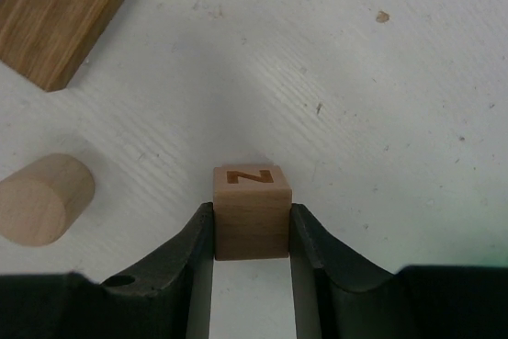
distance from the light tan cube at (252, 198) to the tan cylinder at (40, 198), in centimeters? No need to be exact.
roughly 8 centimeters
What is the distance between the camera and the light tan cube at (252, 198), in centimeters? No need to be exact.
Roughly 13 centimeters from the viewpoint.
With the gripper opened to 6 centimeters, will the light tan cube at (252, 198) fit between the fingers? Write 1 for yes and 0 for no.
1
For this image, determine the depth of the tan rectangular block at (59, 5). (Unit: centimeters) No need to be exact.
It's roughly 13 centimeters from the lens.
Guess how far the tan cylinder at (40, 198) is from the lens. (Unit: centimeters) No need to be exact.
It's 13 centimeters away.
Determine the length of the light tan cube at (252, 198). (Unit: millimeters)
That's around 40 millimeters.
